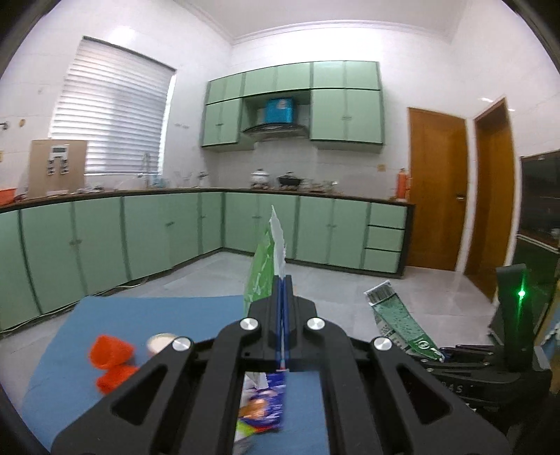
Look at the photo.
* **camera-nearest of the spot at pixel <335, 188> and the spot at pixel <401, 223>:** the spot at pixel <401, 223>
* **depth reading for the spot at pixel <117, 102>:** 1.35 m
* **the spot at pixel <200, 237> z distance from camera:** 2.18 m
